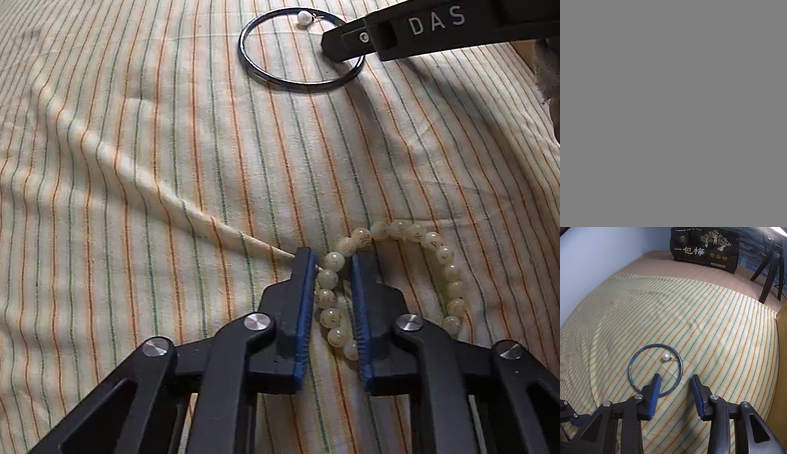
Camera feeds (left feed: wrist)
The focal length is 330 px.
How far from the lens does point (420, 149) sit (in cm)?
13.9

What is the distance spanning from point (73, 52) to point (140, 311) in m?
0.156

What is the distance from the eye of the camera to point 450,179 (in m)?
0.135

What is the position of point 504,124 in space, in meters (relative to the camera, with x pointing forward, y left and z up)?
(0.148, -0.126, 0.055)

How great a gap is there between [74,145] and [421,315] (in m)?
0.167

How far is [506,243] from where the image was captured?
0.125m

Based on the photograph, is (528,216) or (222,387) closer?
(222,387)

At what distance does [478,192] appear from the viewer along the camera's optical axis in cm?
13.3

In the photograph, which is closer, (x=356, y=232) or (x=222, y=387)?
(x=222, y=387)

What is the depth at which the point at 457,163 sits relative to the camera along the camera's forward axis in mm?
138

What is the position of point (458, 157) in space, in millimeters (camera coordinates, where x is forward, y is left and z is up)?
(139, -85, 32)

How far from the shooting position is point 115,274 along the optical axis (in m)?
0.117

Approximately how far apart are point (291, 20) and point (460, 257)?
0.159 metres

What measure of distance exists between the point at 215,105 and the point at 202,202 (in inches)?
1.90

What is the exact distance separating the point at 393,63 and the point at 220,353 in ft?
0.544

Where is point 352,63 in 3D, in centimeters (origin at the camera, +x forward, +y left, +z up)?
(15.5, -3.7, 8.6)

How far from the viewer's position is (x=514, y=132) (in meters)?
0.147

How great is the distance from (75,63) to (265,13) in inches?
4.72

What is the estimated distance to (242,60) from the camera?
0.153m

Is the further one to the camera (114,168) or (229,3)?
(229,3)

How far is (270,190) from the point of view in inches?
5.15

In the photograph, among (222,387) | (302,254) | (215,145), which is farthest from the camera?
(215,145)

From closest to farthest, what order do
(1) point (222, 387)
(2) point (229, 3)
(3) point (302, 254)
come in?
(1) point (222, 387)
(3) point (302, 254)
(2) point (229, 3)
